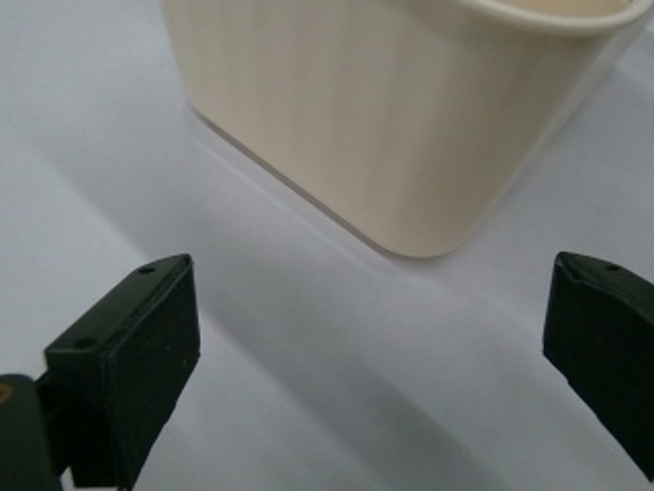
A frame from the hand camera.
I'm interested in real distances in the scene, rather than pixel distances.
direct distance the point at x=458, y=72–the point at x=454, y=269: 85mm
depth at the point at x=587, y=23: 77mm
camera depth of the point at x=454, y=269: 159mm
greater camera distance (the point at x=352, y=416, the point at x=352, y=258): the point at x=352, y=258
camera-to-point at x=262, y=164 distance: 175mm
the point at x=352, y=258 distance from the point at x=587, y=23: 98mm
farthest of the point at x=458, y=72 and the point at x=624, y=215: the point at x=624, y=215
